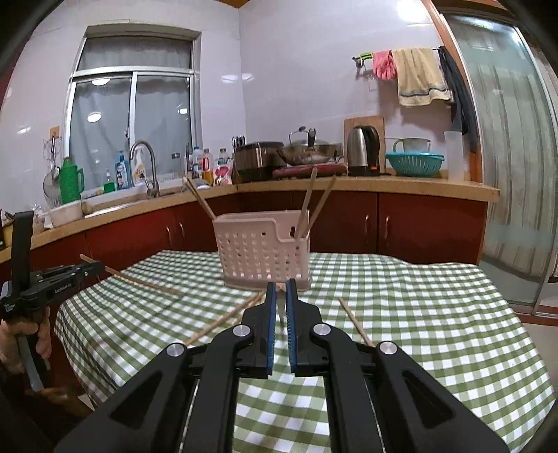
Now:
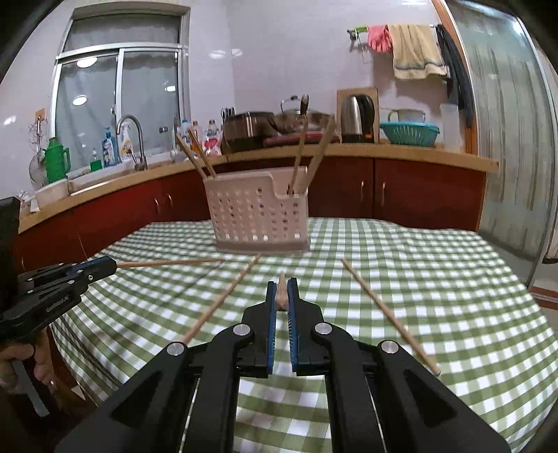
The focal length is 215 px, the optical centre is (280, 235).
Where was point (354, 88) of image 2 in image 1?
[361, 117]
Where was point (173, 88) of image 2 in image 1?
[185, 111]
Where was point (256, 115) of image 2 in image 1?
[265, 145]
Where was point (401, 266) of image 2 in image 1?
[395, 304]
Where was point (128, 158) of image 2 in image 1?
[141, 182]
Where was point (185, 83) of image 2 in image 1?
[197, 109]
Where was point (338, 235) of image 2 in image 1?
[338, 273]
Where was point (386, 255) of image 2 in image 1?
[382, 293]
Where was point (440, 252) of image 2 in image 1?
[435, 289]
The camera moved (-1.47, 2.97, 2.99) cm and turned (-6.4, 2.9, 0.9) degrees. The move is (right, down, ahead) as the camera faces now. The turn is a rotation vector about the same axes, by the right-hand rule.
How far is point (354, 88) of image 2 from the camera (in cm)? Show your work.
In image 1: (361, 117)
Lens distortion: too large to triangulate
Estimated depth ~ 96.3 cm
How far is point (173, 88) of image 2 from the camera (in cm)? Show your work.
In image 1: (185, 111)
Lens distortion: too large to triangulate
Estimated depth ~ 128.8 cm
